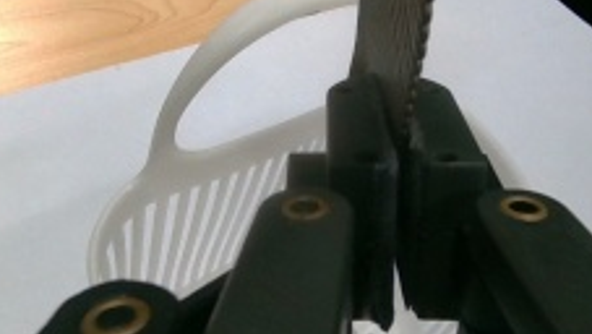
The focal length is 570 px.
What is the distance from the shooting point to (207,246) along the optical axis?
0.203 meters

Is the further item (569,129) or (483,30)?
(483,30)

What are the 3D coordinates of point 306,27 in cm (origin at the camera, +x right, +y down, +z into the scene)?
(0.8, -9.0, 36.8)

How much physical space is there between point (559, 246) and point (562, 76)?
1.289ft

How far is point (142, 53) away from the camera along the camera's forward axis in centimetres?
34.6

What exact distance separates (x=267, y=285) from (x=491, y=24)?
1.392ft

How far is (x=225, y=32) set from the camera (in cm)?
13.1

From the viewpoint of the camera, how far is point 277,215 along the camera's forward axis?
7.9 centimetres

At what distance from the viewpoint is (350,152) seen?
90 mm

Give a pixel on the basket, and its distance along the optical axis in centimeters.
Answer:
(186, 217), 17.8 centimeters

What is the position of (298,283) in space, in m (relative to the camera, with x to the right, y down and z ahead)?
(0.000, 0.014, 0.066)

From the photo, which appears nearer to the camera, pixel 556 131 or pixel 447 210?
pixel 447 210

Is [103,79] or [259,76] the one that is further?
[259,76]

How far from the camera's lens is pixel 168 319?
0.064 metres

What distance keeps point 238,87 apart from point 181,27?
3.20 inches

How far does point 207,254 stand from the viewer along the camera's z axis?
209mm

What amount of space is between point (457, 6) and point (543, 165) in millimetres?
162

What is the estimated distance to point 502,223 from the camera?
0.245 ft
